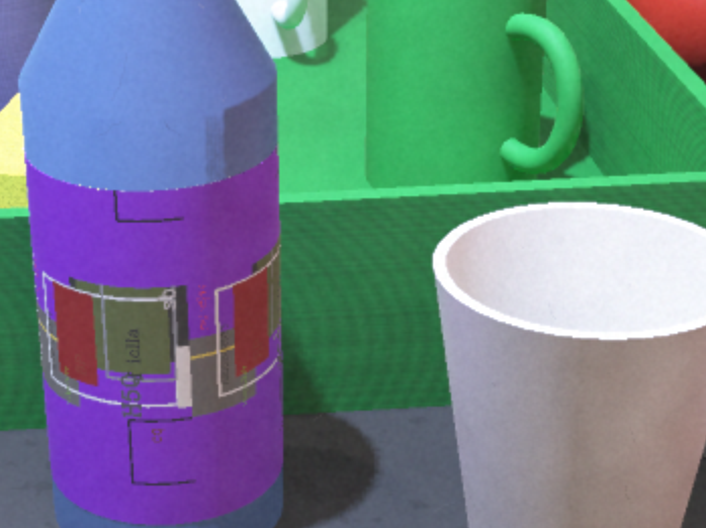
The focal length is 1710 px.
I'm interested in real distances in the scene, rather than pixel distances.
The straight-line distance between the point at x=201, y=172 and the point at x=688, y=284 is 144 millimeters.
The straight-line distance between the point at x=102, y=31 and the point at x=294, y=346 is 155 millimeters.
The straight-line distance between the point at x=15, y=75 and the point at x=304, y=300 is 258 millimeters.
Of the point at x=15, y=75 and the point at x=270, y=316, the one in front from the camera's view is the point at x=270, y=316.
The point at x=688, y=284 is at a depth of 484 millimeters.
